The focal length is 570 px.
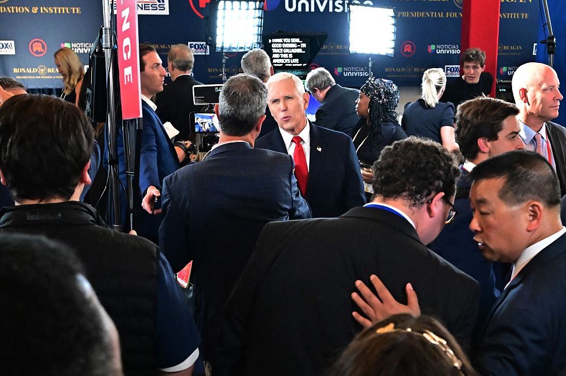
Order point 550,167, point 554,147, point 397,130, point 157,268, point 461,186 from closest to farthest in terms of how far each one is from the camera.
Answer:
point 157,268
point 550,167
point 461,186
point 554,147
point 397,130

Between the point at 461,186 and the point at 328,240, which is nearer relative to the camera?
the point at 328,240

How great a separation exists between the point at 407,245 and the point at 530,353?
1.17ft

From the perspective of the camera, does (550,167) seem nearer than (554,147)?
Yes

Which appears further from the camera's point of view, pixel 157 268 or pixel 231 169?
pixel 231 169

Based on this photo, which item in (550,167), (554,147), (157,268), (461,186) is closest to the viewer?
(157,268)

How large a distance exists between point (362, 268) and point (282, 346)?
11.7 inches

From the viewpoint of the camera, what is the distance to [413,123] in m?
4.86

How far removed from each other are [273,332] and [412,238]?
43cm

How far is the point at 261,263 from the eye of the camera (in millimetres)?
1489

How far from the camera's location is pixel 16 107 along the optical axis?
1329 millimetres

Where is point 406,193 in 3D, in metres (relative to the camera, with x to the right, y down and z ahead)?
(0.32, 0.01, 1.49)

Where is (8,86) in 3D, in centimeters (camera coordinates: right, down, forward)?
(-165, -61, 340)

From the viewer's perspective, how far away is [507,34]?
1058 cm

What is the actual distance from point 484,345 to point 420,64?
9.59 m

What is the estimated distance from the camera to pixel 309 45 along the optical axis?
8.50 m

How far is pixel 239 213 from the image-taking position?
82.1 inches

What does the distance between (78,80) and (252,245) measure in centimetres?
306

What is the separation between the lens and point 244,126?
2.15m

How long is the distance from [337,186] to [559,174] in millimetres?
1226

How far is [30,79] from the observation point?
29.9 feet

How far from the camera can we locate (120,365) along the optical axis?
22.9 inches

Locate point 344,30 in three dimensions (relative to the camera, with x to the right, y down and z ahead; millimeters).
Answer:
(1082, -2790, 10014)
